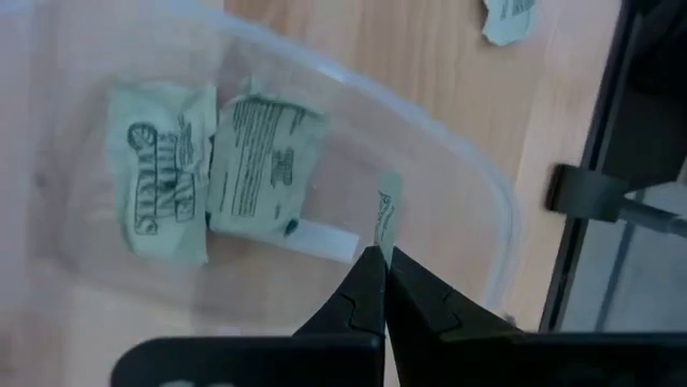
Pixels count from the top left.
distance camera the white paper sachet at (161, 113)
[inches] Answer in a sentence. The camera sees the white paper sachet at (161, 113) at a depth of 4.0 in.
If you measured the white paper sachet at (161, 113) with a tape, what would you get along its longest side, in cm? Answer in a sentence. The length of the white paper sachet at (161, 113) is about 5.3 cm.
